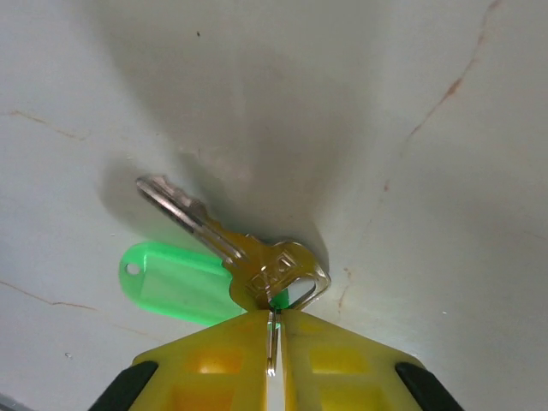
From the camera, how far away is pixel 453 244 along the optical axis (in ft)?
0.251

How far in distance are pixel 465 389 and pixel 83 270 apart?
0.119 meters

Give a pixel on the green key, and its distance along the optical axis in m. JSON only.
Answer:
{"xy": [270, 274], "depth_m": 0.085}

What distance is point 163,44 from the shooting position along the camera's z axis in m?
0.070

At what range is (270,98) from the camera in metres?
0.071

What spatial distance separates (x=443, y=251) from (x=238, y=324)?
51 millimetres

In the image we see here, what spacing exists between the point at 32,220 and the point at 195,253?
53 mm

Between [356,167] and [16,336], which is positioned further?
[16,336]

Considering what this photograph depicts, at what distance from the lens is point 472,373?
3.62 inches

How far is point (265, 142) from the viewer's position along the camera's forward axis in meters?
0.075

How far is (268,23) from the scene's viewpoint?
6.5 cm

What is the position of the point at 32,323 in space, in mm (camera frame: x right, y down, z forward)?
(-89, 44, 124)

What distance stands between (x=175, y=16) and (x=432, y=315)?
3.63 inches

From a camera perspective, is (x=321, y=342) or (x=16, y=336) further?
(x=16, y=336)

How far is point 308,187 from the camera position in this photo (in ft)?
0.255

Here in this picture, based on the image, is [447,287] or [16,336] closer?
[447,287]

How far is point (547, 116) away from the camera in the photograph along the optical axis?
0.062m

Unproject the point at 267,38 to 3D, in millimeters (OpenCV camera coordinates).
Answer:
(-1, -33, 66)
